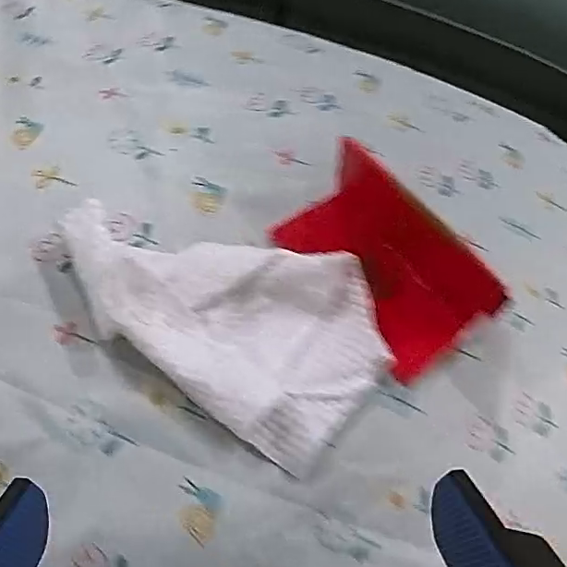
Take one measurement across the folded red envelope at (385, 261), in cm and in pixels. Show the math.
True size ~ 9.0 cm
Endpoints: (326, 197), (459, 342)
Size in the image = sqrt((459 - 326)**2 + (342 - 197)**2) = 197 px
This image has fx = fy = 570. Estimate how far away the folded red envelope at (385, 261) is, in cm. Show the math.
Depth = focal length * true size / size in the image = 570 * 9.0 / 197 = 26.0 cm
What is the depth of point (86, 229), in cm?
21.0
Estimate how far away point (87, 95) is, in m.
0.272
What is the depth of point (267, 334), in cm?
21.7
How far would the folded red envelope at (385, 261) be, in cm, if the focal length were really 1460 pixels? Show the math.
Depth = focal length * true size / size in the image = 1460 * 9.0 / 197 = 66.7 cm
